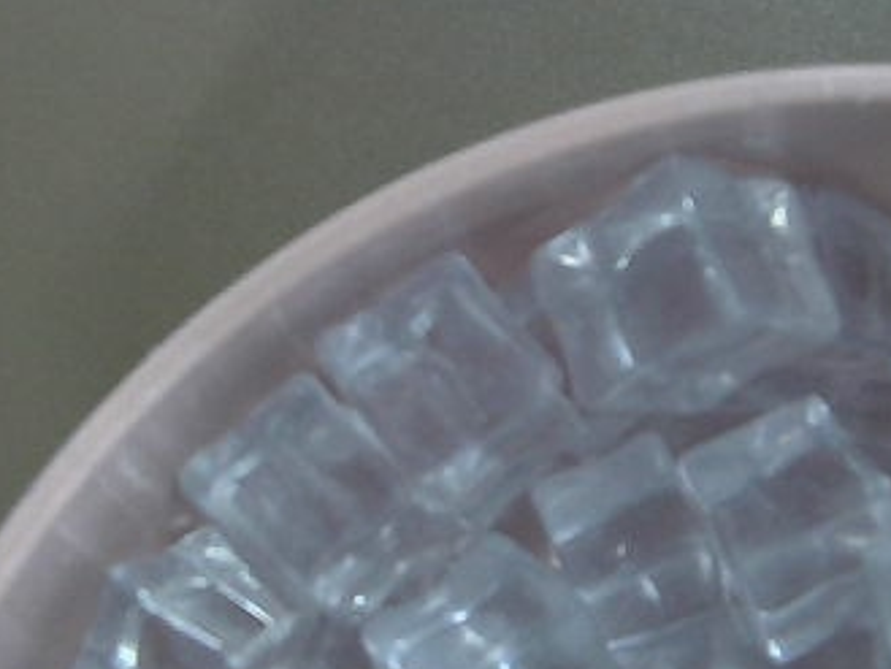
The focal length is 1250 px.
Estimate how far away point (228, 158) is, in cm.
21.8
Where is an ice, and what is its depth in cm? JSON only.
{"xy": [789, 494], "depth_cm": 16.5}
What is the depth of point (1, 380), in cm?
21.6
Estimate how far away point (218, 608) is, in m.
0.16
